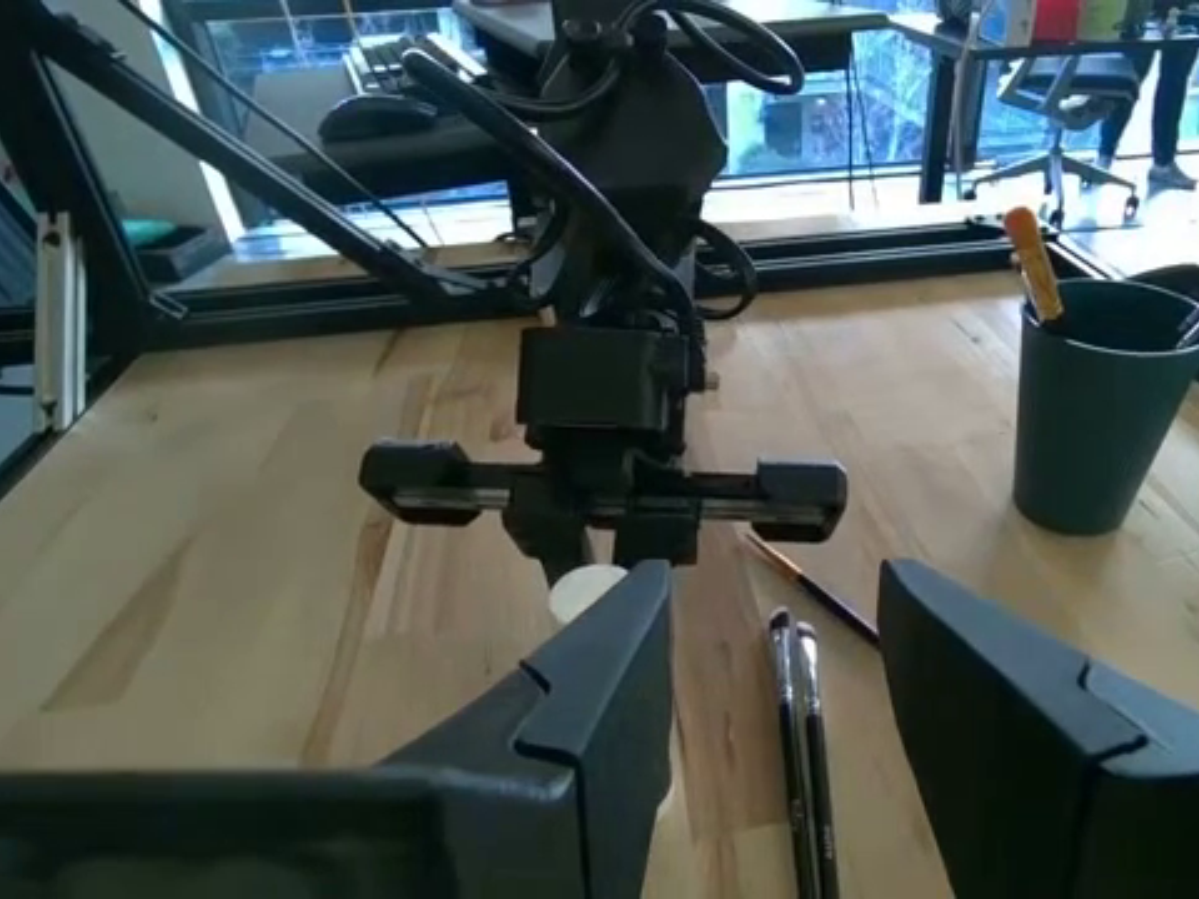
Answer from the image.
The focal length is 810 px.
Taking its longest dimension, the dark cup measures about twelve centimetres.
